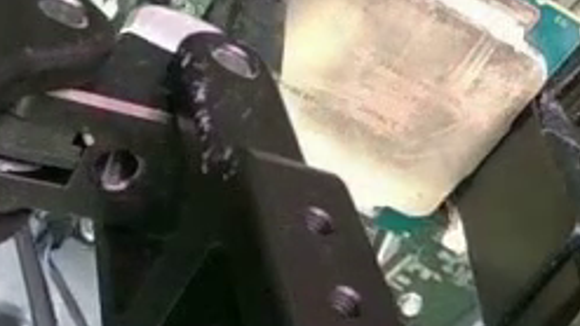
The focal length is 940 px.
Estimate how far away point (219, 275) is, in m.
0.090
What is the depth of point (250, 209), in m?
0.085
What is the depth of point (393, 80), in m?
0.146
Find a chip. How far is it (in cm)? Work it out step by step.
Location: (426, 55)
Edge pixels: (286, 1), (504, 132)
Apparent span = √((504 - 286)² + (132 - 1)²) = 254 px
Physical span ≈ 4.1 cm
Depth = focal length · physical span / apparent span = 940 · 4.1 / 254 = 15.2 cm
